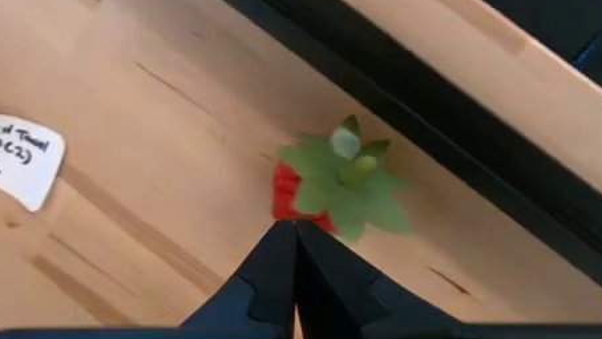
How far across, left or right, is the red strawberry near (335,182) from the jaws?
1.6 cm right

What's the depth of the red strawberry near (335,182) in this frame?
14.8 cm

